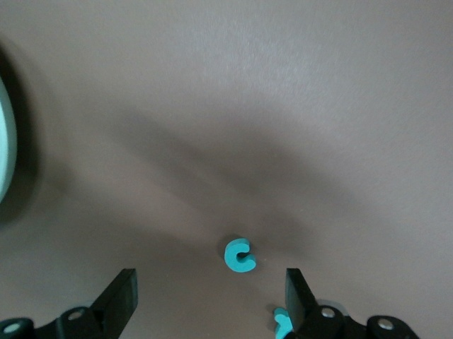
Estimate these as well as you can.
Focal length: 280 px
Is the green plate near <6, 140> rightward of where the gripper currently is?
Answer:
No.
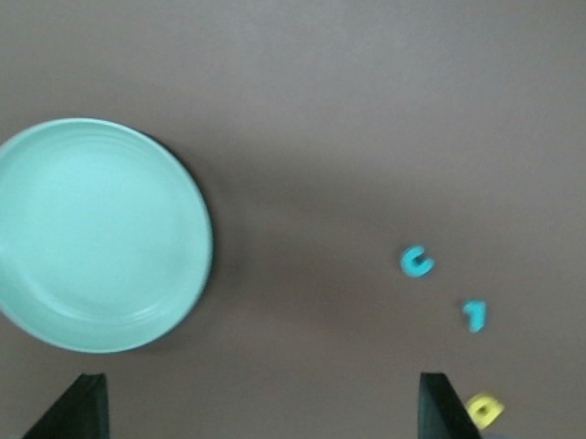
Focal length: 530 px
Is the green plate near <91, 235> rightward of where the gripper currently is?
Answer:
No.
